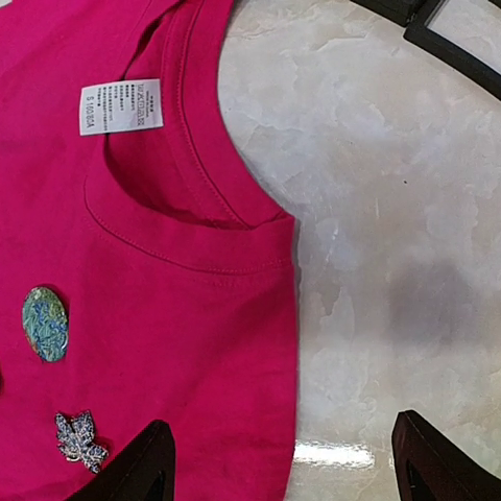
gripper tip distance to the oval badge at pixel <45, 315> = 15 cm
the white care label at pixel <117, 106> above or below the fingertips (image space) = Above
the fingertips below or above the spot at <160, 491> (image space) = Above
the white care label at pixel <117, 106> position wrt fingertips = Left: 8 cm; up: 9 cm; forward: 10 cm
